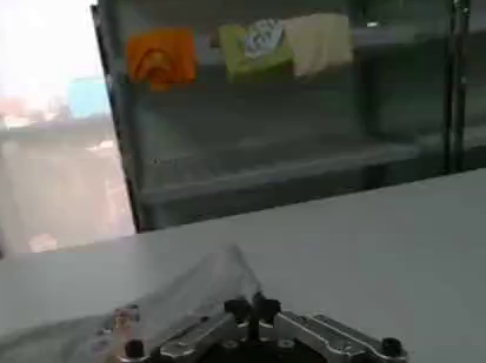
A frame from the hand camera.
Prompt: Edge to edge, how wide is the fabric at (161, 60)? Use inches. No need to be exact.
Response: 7in

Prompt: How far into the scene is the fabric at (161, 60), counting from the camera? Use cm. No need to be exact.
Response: 102cm

